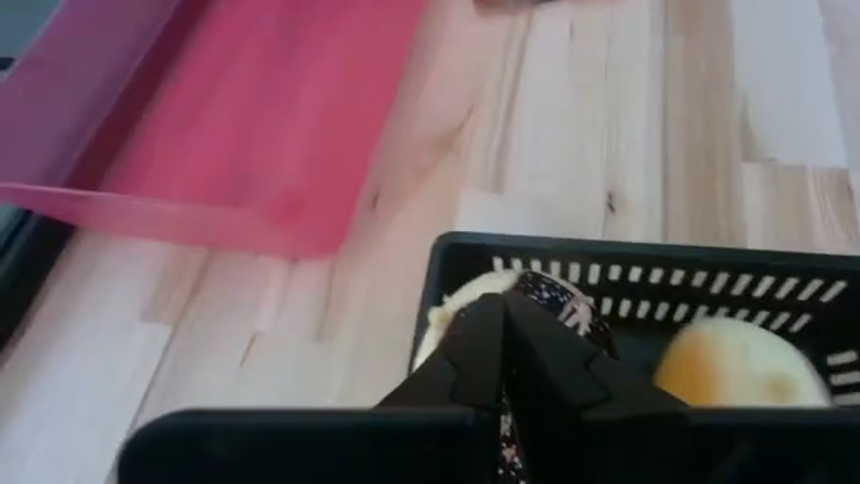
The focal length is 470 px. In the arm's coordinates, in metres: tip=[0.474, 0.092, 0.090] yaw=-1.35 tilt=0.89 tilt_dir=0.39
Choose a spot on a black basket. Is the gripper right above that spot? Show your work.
Black basket: at (837, 302)
Spot straight below the gripper: (535, 392)
Offset right in the picture ≈ 0.103 m
Offset up in the picture ≈ 0.017 m
Picture right, in the arm's axes = (cos(yaw), sin(yaw)) = (cos(-1.35), sin(-1.35)) = (0.219, -0.976)
Picture up, in the arm's axes = (-sin(yaw), cos(yaw)) = (0.976, 0.219)
Move = offset right * picture right + offset up * picture up = 0.103 * (0.219, -0.976) + 0.017 * (0.976, 0.219) = (0.039, -0.097) m
Target = tip + move = (0.474, 0.092) + (0.039, -0.097) = (0.513, -0.005) m
Length of the move = sqrt(0.039^2 + (-0.097)^2) = 0.105 m
Lined up (within 0.02 m)? 0.105 >= 0.02, so no
